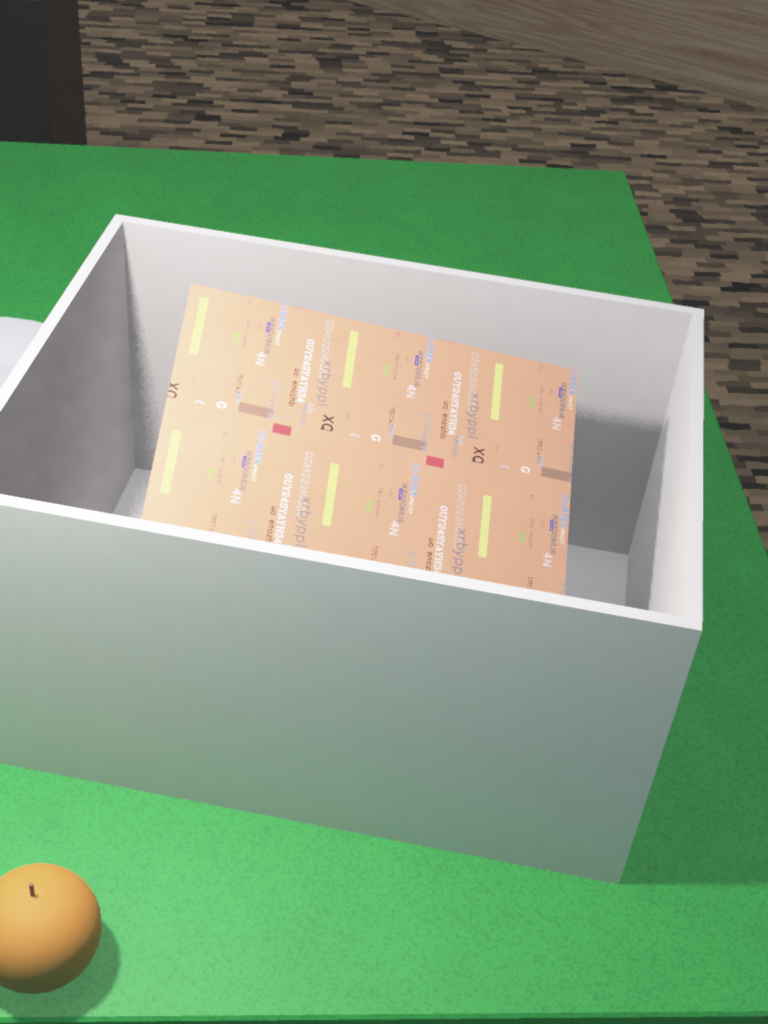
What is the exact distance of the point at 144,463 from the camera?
3.555 feet

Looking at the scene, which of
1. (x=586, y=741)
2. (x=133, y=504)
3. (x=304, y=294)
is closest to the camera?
(x=586, y=741)

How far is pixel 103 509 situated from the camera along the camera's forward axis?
3.349 feet

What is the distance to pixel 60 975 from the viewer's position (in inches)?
28.78

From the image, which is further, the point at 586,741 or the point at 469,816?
the point at 469,816

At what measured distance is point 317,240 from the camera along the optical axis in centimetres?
137.2

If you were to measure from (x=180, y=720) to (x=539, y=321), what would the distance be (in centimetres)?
35.7

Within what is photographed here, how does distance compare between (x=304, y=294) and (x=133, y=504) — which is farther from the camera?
(x=133, y=504)

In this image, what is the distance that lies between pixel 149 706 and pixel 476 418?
0.255 m

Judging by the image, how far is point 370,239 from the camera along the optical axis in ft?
4.532

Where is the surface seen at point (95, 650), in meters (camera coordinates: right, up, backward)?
(-0.162, -0.078, -0.786)

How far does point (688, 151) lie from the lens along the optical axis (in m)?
3.229

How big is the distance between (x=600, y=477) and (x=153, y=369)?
335 mm

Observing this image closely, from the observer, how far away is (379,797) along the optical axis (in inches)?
32.54

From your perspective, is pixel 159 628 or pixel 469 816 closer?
pixel 159 628

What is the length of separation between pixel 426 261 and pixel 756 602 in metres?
0.506

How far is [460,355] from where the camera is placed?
846mm

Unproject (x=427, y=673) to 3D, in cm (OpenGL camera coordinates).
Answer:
(2.3, -8.7, -75.0)

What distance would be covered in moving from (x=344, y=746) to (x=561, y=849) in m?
0.146

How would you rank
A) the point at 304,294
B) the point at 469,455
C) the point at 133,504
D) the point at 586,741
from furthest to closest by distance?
the point at 133,504 → the point at 304,294 → the point at 469,455 → the point at 586,741

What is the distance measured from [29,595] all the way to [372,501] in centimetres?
19.6

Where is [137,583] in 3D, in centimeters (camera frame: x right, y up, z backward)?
(-13.1, -3.8, -74.4)

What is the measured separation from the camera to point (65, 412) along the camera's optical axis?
35.26 inches
